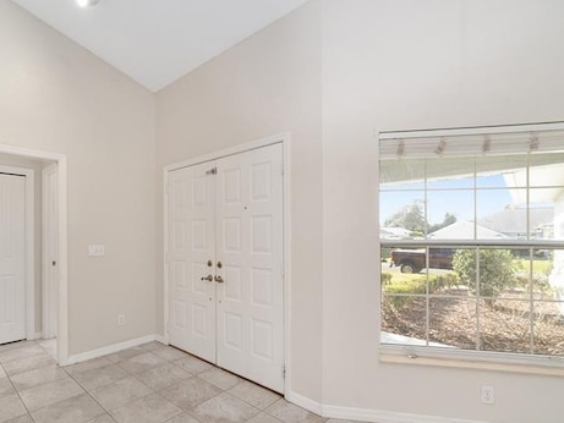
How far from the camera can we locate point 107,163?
3198 mm

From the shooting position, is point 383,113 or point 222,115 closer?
point 383,113

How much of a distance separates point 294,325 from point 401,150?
150cm

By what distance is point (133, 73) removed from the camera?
3404 mm

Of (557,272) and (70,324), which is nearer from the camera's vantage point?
(557,272)

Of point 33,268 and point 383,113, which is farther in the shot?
point 33,268

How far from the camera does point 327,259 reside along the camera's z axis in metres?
2.28

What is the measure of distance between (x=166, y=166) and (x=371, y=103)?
2.31 meters

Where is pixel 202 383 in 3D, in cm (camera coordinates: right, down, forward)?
(-71, 152, 256)

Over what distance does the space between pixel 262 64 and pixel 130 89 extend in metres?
1.79

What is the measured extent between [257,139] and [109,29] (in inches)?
73.4

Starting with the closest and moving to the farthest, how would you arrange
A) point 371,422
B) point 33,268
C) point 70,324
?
point 371,422 < point 70,324 < point 33,268

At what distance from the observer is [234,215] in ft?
9.28

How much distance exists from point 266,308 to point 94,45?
10.4 ft

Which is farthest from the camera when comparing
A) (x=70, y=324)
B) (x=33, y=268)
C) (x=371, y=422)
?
(x=33, y=268)

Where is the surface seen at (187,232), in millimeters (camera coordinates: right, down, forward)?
(-1053, 241, 3251)

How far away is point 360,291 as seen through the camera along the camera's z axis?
2.22 m

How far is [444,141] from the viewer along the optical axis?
2.26 metres

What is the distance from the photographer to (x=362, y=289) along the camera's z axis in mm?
2220

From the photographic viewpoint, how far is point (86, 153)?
303 cm

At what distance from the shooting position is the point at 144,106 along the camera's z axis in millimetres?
3600

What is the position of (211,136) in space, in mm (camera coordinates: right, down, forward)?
(-736, -748, 3062)

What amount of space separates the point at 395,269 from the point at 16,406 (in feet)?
10.1
